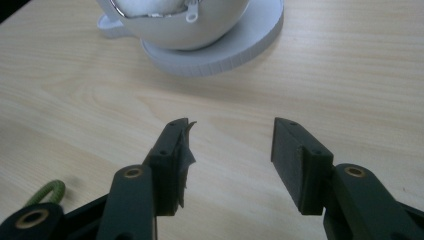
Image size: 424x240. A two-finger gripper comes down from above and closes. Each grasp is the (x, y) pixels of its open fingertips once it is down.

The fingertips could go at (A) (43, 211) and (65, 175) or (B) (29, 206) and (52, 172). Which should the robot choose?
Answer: A

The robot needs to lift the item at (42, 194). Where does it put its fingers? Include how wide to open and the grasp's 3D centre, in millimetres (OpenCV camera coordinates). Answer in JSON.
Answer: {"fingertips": [[48, 215], [64, 172]], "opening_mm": 35, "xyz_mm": [-130, 61, 181]}

